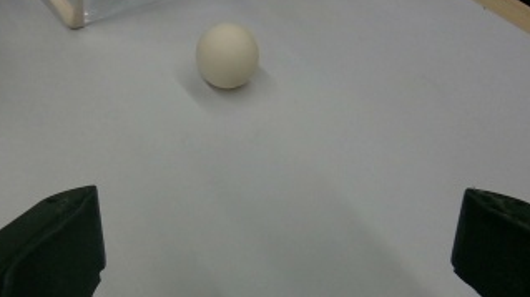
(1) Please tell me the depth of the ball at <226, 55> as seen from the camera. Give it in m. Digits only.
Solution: 0.213
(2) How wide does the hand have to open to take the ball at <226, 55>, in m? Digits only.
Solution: 0.038
